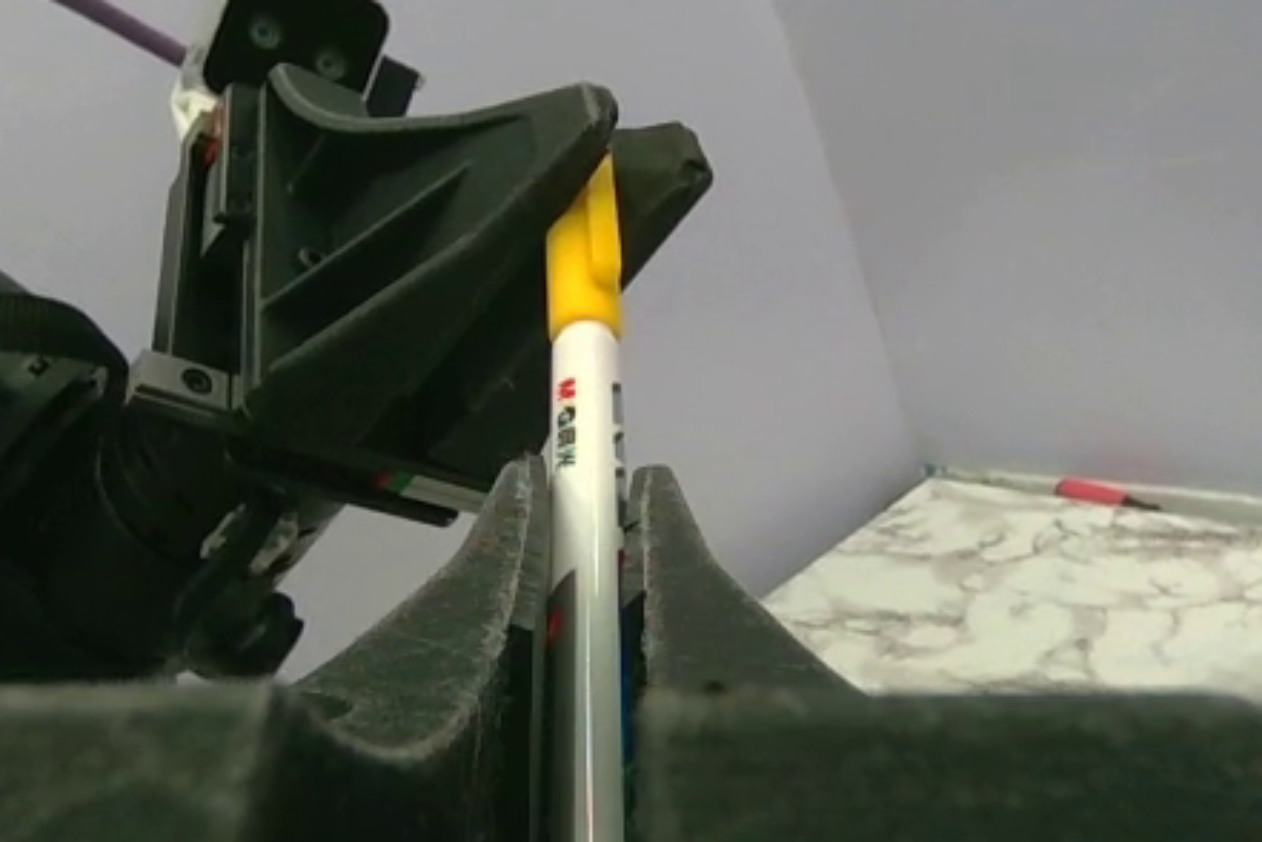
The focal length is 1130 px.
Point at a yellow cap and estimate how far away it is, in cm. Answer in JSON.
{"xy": [582, 242], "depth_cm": 17.2}
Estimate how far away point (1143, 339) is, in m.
0.786
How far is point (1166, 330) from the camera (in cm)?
76.9
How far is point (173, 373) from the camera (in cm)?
19.7
